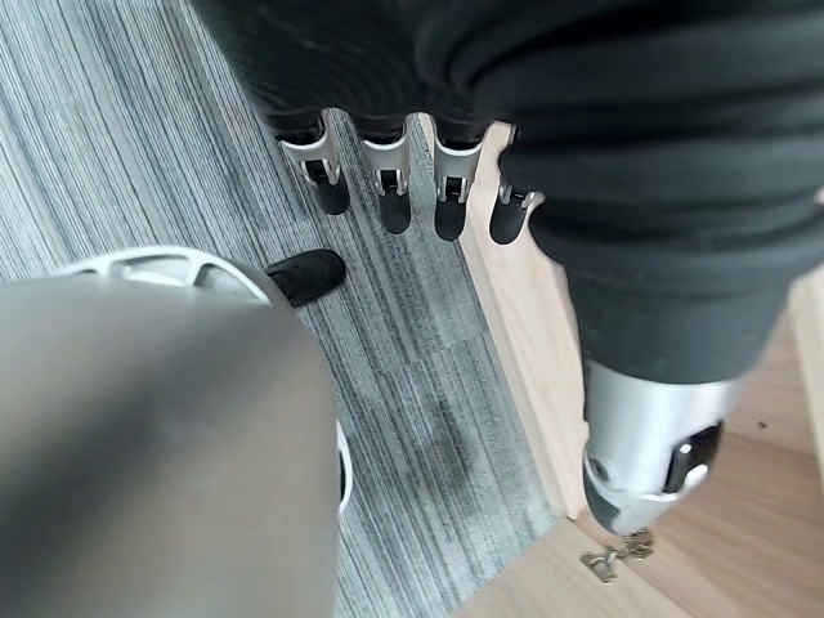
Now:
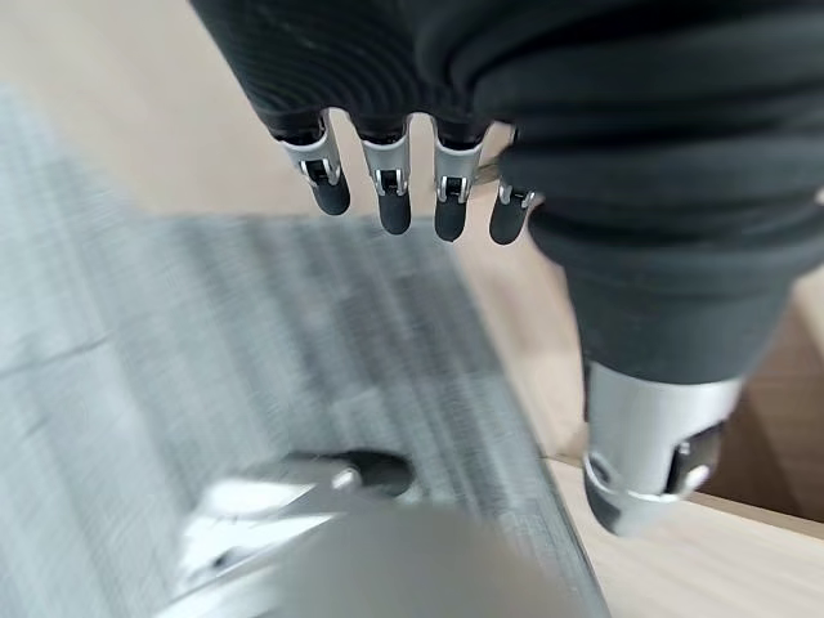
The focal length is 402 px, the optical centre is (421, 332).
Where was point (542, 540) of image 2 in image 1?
[470, 376]
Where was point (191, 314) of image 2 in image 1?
[87, 119]
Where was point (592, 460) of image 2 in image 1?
on the gripper
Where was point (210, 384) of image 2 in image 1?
[117, 200]
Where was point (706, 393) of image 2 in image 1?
on the gripper
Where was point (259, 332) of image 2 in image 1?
[169, 147]
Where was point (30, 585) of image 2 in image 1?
out of view
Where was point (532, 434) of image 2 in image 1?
[468, 279]
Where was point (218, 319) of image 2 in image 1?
[120, 127]
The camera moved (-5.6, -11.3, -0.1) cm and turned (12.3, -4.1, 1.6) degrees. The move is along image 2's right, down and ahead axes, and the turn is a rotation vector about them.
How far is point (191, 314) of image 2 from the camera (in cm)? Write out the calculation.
In image 1: (87, 119)
Lens distortion: small
Without the rotation = (87, 119) rotated by (-12.3, 4.1, -1.6) degrees = (152, 235)
Disparity in y = 235 - 314 = -79 px
Pixels from centre = 235 - 332 = -97 px
Depth = (focal length · move down - pixels from centre · move ahead) / disparity = (402 · (-11.3) - (-97) · (-0.1)) / (-79) = (-4542.6 - 9.7) / (-79) = -4552.3 / (-79) = 57.6 cm
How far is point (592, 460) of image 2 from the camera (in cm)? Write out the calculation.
In image 1: it moves with the camera, so can't triangulate
Estimated depth ≈ 8.5 cm
